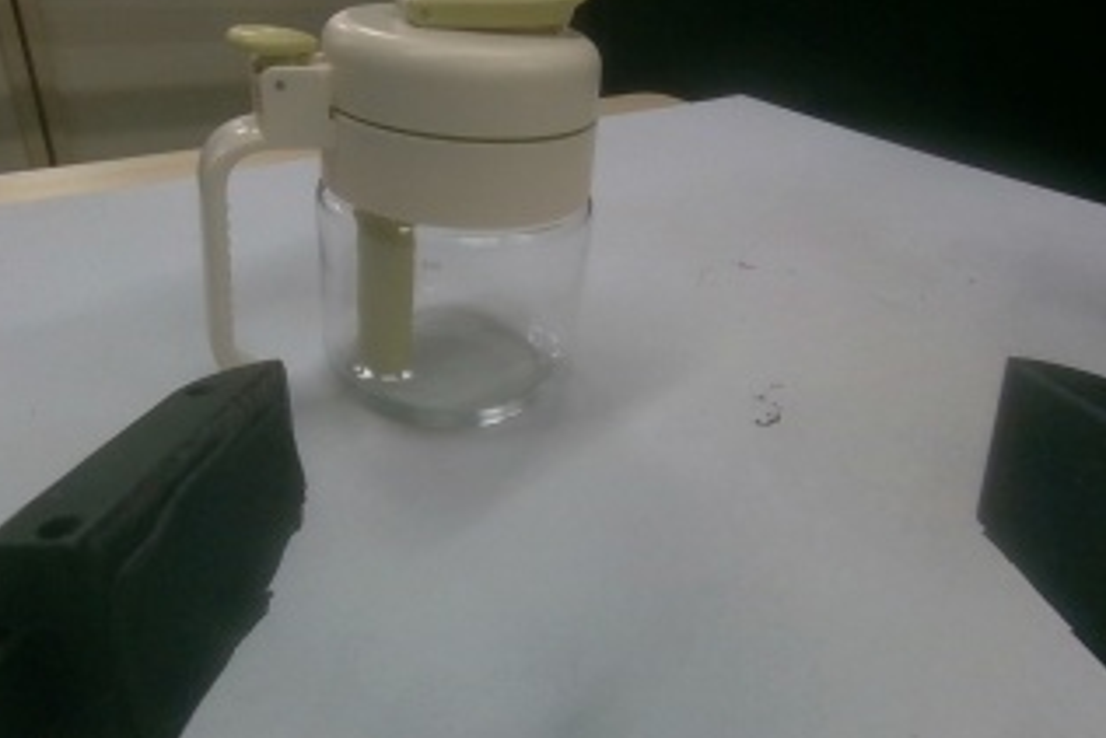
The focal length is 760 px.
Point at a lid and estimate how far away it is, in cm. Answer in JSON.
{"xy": [463, 61], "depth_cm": 18.6}
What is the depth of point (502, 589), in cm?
19.3
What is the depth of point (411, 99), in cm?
18.7
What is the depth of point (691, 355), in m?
0.30
